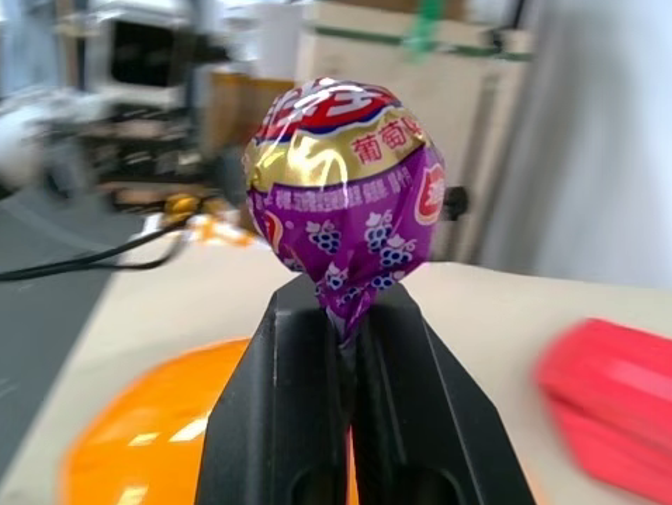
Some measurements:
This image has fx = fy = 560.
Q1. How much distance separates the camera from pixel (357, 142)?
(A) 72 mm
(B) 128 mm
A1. A

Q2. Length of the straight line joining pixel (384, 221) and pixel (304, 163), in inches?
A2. 0.5 in

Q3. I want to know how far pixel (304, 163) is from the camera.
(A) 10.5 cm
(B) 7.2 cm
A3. B

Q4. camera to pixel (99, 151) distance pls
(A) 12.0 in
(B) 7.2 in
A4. A

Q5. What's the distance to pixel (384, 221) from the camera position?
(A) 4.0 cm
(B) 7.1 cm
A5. B

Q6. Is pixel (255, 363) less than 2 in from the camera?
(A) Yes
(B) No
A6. B

